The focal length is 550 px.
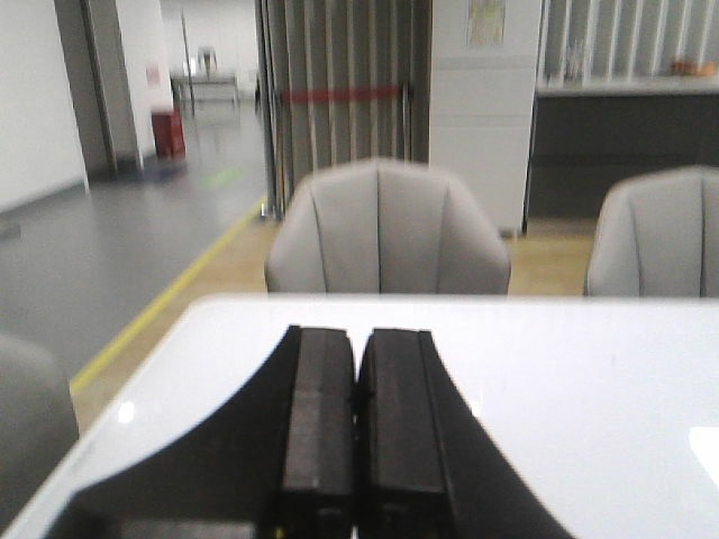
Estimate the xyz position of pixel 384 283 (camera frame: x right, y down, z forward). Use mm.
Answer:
(54, 86, 1213)

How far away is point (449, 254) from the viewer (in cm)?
114.5

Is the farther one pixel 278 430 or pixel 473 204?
pixel 473 204

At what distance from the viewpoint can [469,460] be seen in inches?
3.01

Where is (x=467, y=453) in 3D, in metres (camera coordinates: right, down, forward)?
(0.015, 0.029, 0.078)

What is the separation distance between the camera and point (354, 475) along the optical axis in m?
0.07

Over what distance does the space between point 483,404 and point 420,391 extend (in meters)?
0.60

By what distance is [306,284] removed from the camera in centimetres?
112.2

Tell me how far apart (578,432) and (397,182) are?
0.69 meters

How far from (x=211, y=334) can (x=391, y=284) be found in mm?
481

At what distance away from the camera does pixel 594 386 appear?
687 mm

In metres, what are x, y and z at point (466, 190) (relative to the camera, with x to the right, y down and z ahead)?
(0.229, -0.117, 1.184)

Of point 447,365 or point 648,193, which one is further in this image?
point 648,193

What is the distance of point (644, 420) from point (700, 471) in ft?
0.27

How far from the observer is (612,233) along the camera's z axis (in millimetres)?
1025

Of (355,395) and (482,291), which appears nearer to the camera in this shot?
(355,395)

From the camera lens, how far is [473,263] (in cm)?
111.3

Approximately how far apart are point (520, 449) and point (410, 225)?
65.0 centimetres

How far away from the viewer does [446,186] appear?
3.856 feet

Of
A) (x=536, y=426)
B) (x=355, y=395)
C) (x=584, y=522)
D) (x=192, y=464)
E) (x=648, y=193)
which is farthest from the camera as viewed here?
(x=648, y=193)

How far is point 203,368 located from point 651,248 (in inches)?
32.50

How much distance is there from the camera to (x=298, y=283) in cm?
110.6

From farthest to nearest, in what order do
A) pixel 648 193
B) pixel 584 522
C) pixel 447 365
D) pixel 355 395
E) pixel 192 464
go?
pixel 648 193, pixel 447 365, pixel 584 522, pixel 355 395, pixel 192 464
